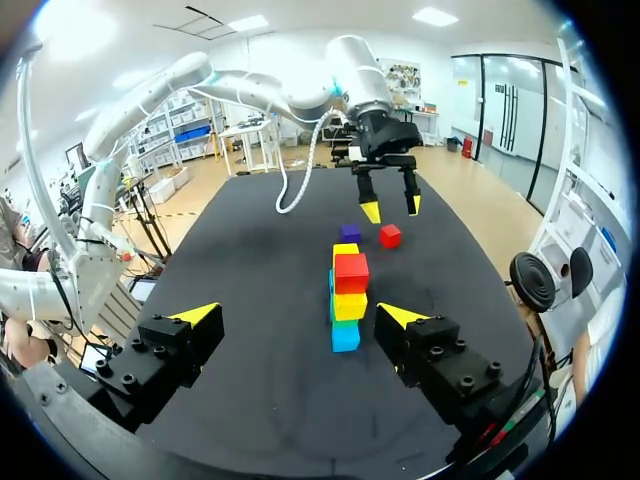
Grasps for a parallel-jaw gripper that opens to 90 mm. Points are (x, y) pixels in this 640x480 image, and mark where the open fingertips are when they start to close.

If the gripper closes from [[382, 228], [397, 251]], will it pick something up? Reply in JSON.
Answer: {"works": true}

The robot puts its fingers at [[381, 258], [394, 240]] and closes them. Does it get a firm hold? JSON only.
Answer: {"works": false, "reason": "finger_hits_object"}

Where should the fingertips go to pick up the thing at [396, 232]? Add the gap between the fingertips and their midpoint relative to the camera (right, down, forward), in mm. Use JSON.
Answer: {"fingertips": [[375, 245], [404, 235]], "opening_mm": 72, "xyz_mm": [159, 14, 382]}

